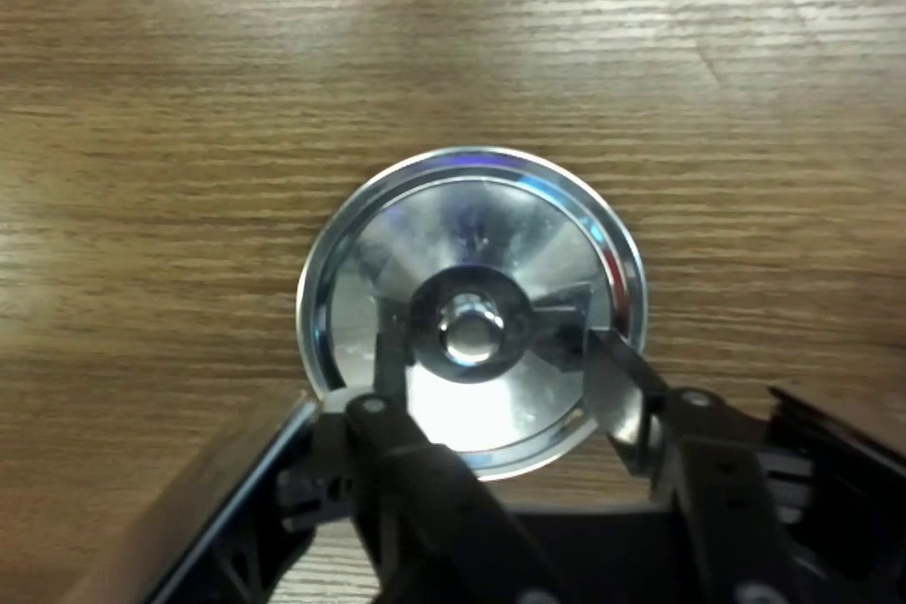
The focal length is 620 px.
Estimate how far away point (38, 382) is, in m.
0.20
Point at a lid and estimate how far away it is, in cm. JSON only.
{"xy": [476, 246], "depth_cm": 16.9}
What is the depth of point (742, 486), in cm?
9.2
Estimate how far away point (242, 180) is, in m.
0.18
